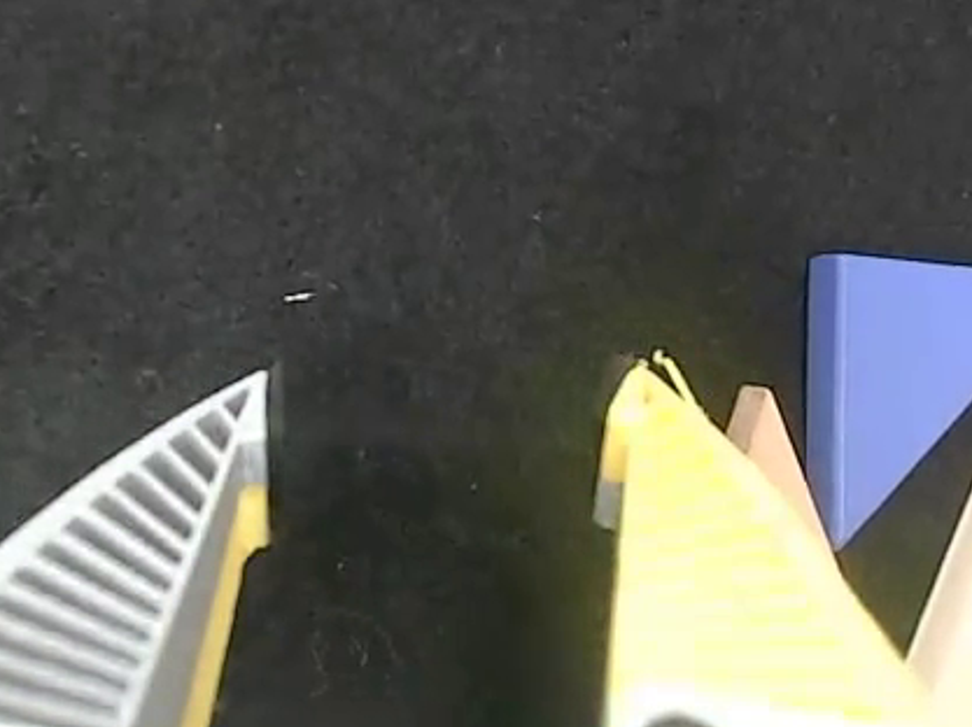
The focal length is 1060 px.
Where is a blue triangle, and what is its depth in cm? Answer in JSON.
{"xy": [896, 355], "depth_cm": 17.2}
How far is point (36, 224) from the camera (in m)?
0.150
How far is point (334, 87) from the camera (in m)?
0.162
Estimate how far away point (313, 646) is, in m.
0.154
